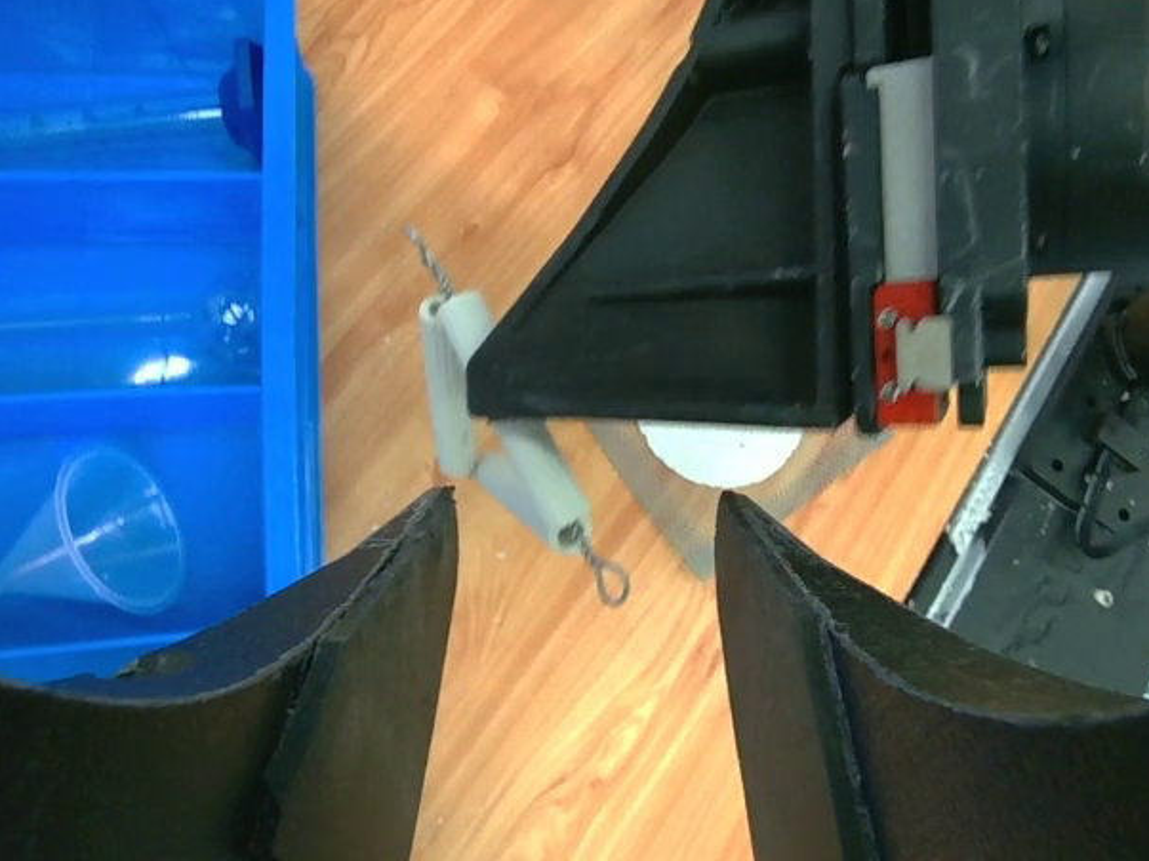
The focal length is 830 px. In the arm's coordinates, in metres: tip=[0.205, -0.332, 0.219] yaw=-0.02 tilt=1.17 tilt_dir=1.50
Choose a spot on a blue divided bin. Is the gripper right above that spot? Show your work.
Blue divided bin: at (46, 322)
Where the gripper would land: (570, 523)
Gap right in the picture ~ -0.198 m
Gap up in the picture ~ 0.098 m
Picture right, in the arm's axes = (cos(yaw), sin(yaw)) = (cos(-0.02), sin(-0.02)) = (1.000, -0.020)
Picture up, in the arm's axes = (-sin(yaw), cos(yaw)) = (0.020, 1.000)
Move = gap right * picture right + gap up * picture up = -0.198 * (1.000, -0.020) + 0.098 * (0.020, 1.000) = (-0.196, 0.102) m
Target = tip + move = (0.205, -0.332) + (-0.196, 0.102) = (0.009, -0.230) m
Distance to move = sqrt((-0.196)**2 + 0.102**2) = 0.221 m
Lined up (within 0.02 m)? 0.221 >= 0.02, so no
